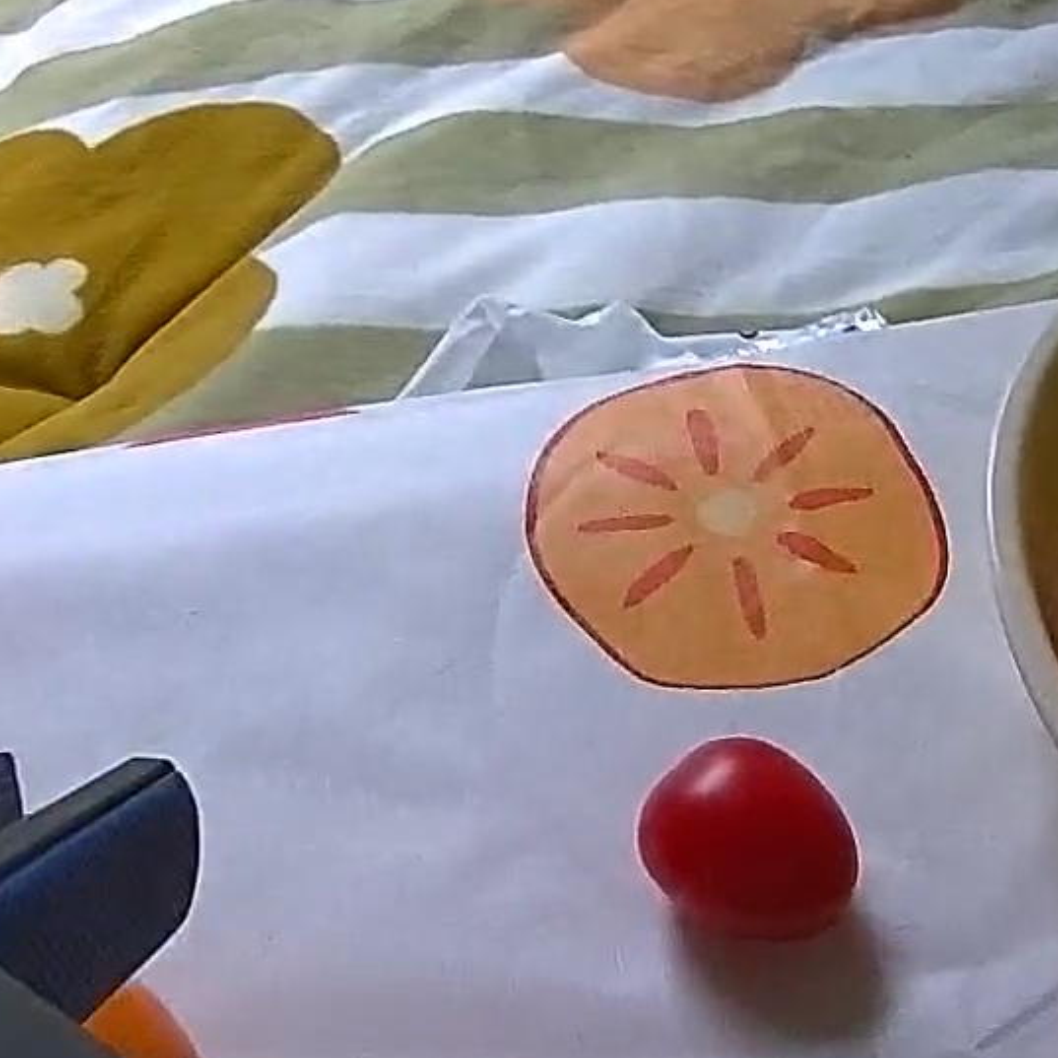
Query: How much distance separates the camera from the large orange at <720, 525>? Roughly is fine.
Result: About 29 cm from the camera.
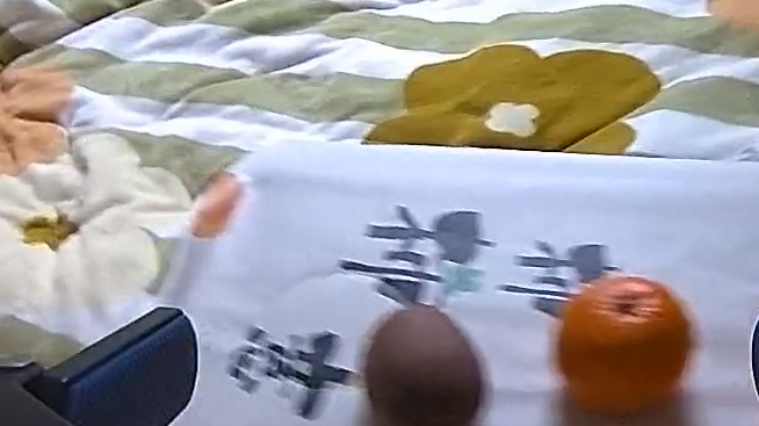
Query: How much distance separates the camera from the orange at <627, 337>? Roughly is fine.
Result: About 33 cm from the camera.
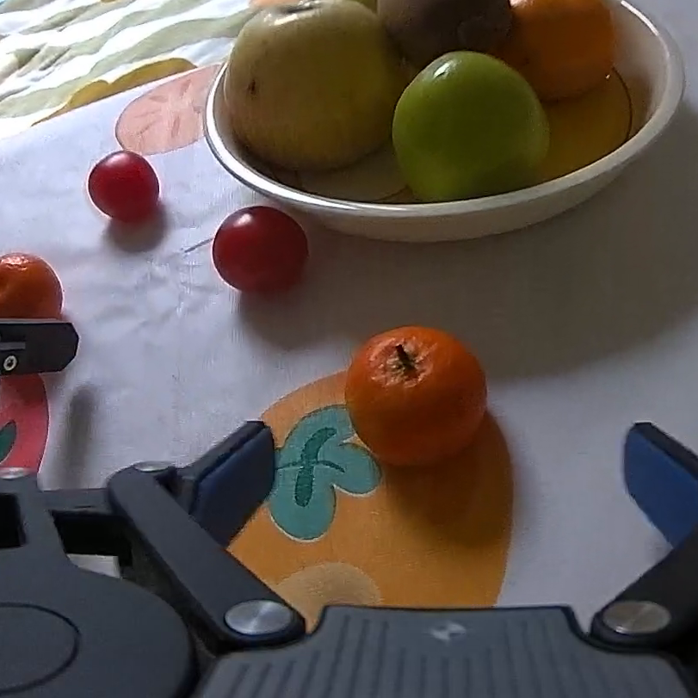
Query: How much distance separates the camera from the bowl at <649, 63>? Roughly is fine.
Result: About 26 cm from the camera.
